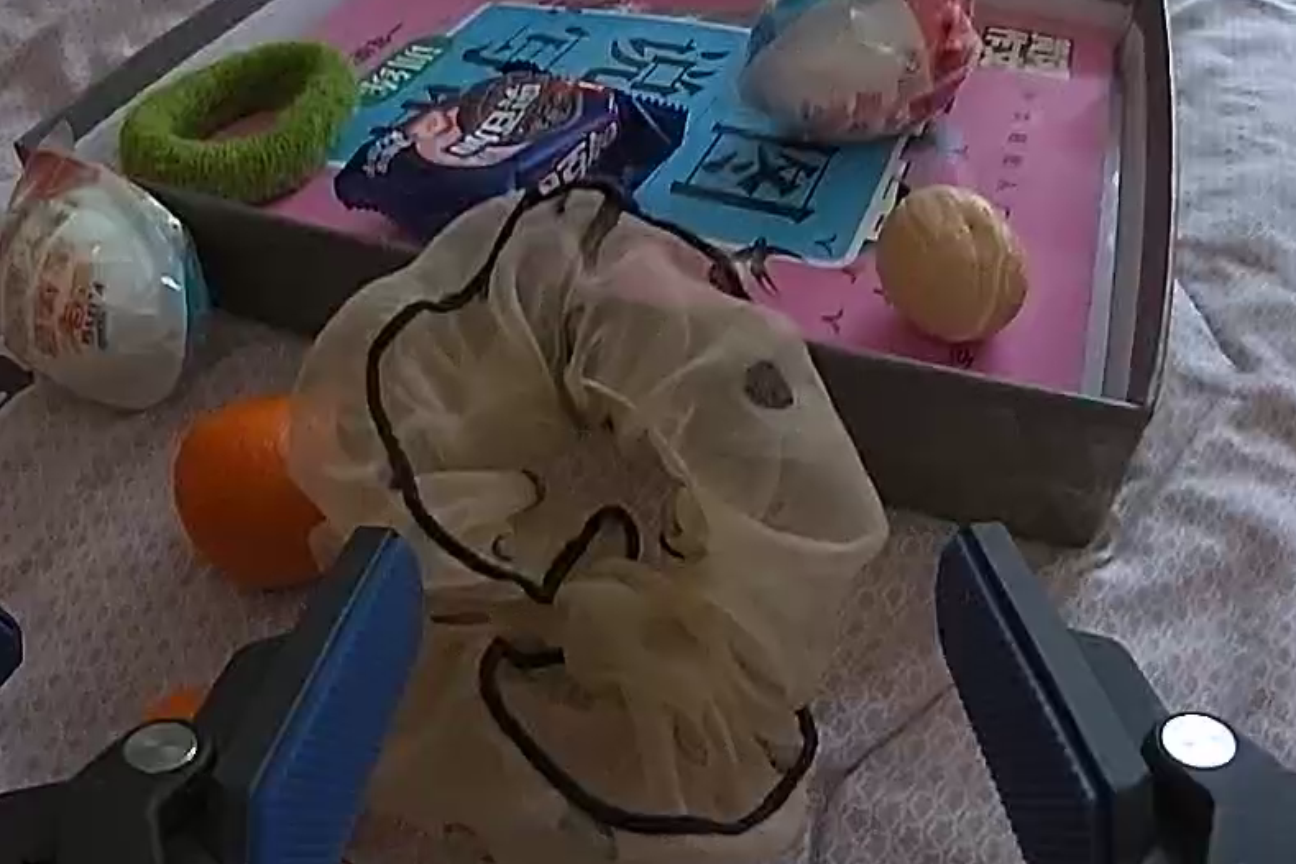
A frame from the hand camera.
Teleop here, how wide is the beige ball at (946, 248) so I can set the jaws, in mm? 33mm
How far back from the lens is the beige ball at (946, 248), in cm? 19.8cm
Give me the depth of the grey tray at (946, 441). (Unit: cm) 17.5cm
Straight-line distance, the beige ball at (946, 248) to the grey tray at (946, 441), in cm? 4.2cm
